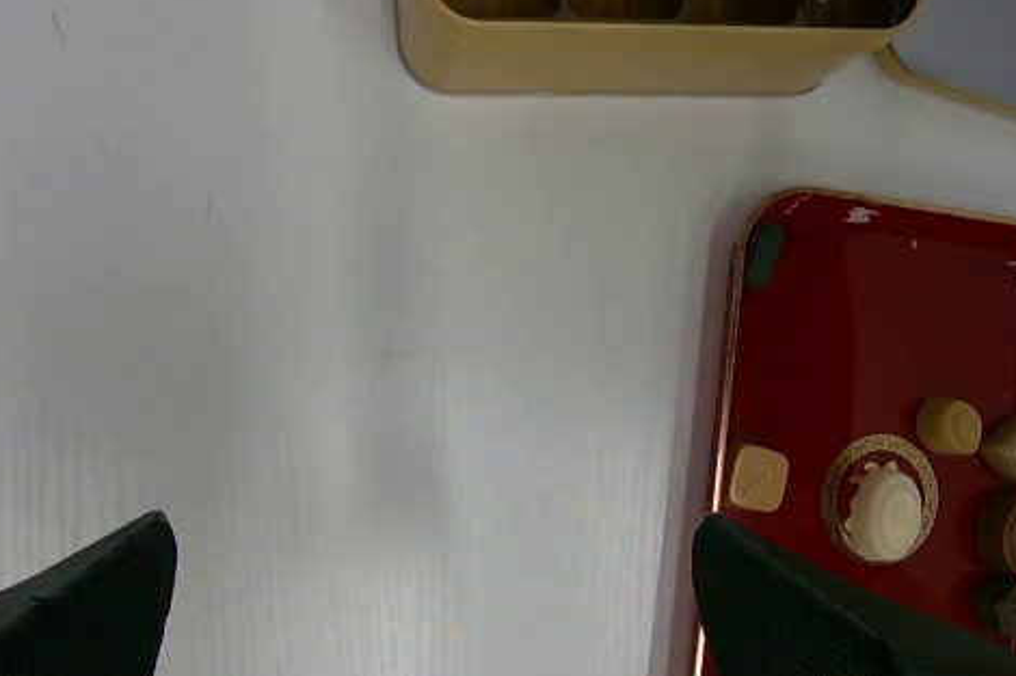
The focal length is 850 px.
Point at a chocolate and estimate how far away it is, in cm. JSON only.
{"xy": [1014, 517], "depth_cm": 35.0}
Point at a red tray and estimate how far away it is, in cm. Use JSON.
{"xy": [893, 303], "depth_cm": 35.4}
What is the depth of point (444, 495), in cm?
32.5
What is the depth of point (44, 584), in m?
0.110
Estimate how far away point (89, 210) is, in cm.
30.1
